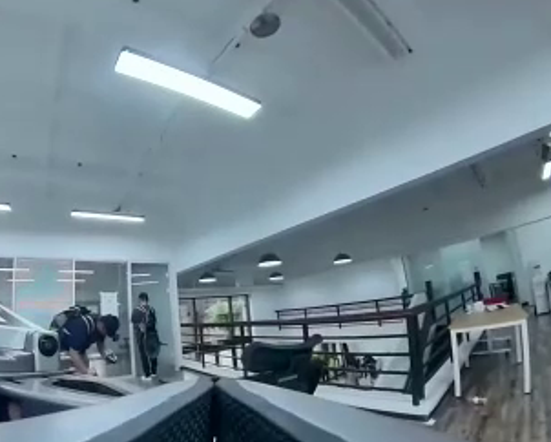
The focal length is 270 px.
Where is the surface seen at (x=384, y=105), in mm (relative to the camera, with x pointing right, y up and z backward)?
(1178, 1225, -2839)

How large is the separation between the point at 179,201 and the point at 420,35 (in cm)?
510.0

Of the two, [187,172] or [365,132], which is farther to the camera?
[187,172]

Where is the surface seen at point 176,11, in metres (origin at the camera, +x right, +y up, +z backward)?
(-0.787, 1.872, -2.014)

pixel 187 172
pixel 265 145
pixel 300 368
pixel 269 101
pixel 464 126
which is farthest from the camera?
pixel 187 172

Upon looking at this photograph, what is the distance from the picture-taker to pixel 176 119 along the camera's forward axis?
339.5 cm

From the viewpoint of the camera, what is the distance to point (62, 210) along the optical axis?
4225mm

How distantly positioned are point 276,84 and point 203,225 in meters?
3.058

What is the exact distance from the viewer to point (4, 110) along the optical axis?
7.348ft

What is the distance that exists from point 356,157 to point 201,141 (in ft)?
7.413

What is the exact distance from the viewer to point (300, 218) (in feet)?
11.509

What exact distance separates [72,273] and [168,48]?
4.177 m

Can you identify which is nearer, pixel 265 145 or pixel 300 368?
pixel 300 368

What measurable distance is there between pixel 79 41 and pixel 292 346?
3041 mm

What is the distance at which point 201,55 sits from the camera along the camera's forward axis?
253.6cm

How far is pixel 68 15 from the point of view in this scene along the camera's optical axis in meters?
1.663

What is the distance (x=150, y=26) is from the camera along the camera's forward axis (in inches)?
81.47

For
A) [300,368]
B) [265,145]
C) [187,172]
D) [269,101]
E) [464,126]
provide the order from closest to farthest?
[300,368] < [464,126] < [269,101] < [265,145] < [187,172]

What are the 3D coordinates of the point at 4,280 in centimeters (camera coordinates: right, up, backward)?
(-451.3, -95.6, -316.9)

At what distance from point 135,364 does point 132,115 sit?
4.455 metres

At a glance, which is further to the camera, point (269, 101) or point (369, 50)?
point (269, 101)

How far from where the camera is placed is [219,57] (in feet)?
8.417

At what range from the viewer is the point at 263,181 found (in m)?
4.071
